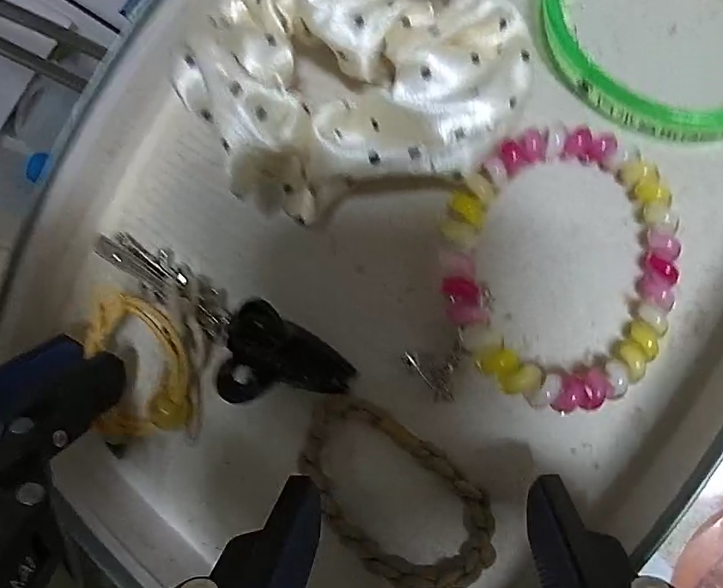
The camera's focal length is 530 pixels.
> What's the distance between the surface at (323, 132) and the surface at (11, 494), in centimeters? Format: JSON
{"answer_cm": 11}
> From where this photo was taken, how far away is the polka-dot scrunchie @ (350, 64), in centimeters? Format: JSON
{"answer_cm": 14}
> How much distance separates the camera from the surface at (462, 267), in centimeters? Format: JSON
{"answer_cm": 14}
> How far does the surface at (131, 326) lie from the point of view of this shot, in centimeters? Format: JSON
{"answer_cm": 18}
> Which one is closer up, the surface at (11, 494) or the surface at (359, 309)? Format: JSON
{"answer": "surface at (11, 494)"}
